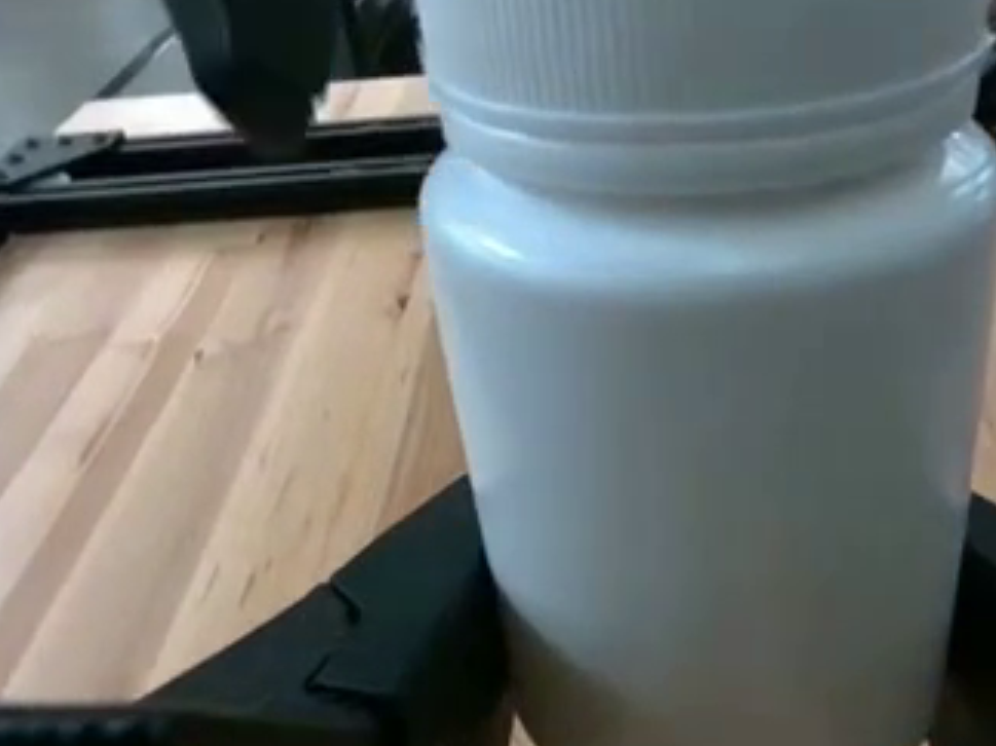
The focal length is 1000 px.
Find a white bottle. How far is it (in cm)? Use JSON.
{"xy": [710, 198], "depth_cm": 5.3}
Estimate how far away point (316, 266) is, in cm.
48.8
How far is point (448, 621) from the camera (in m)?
0.073
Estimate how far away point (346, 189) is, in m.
0.531
